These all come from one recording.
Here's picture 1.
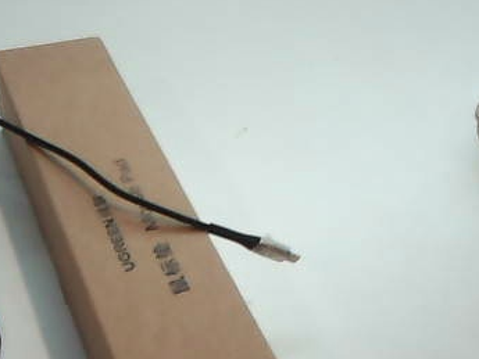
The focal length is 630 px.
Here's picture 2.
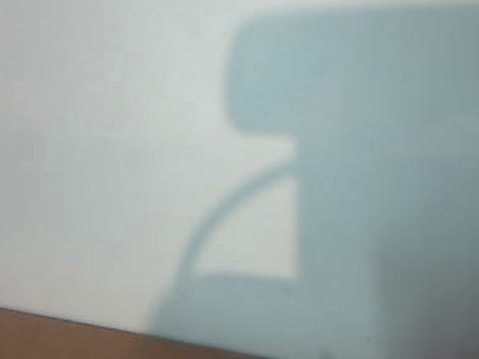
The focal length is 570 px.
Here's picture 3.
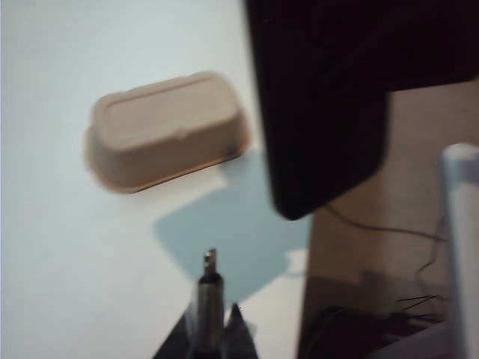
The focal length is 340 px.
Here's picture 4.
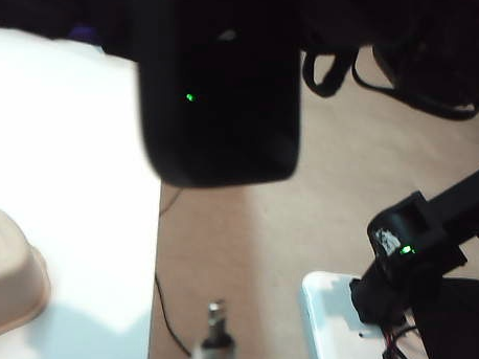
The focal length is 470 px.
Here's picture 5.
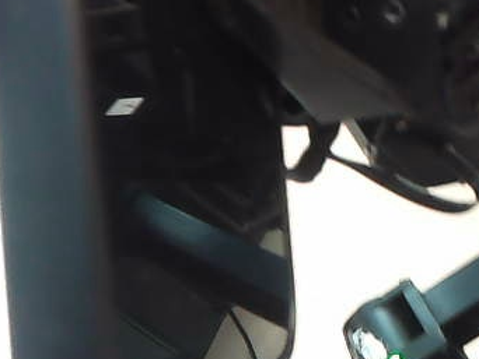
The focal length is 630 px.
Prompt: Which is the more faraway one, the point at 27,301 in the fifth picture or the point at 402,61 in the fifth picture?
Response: the point at 402,61 in the fifth picture

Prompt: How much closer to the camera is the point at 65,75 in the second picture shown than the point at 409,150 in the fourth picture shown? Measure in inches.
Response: 96.4in

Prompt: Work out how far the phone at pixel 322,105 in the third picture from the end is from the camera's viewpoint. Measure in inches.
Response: 6.8in

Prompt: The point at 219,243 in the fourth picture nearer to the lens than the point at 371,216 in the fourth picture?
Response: yes

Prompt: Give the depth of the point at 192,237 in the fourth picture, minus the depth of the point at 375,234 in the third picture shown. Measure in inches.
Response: 14.0in

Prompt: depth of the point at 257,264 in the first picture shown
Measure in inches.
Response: 15.1in

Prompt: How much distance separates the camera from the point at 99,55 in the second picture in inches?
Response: 6.0in

